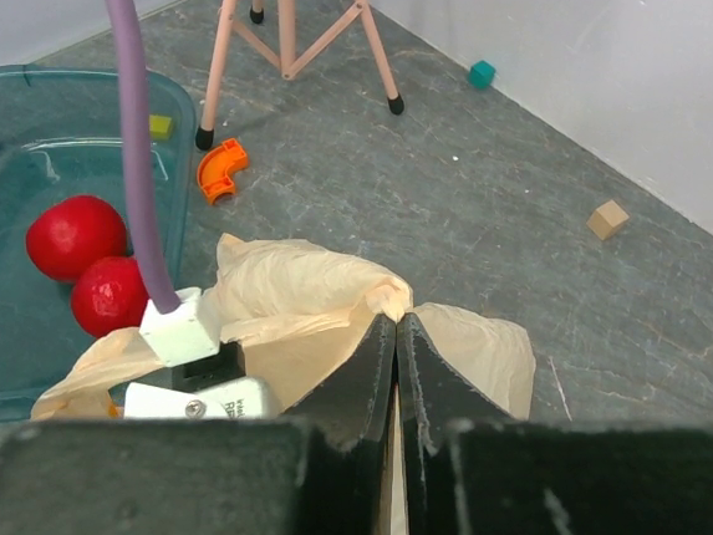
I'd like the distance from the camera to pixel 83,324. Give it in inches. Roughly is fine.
19 in.

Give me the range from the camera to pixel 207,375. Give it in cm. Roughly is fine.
17 cm.

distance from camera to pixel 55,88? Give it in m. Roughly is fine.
0.60 m.

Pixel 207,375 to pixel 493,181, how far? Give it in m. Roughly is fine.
0.54 m.

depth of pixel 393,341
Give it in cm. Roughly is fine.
12 cm.

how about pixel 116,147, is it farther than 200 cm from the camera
Nope.

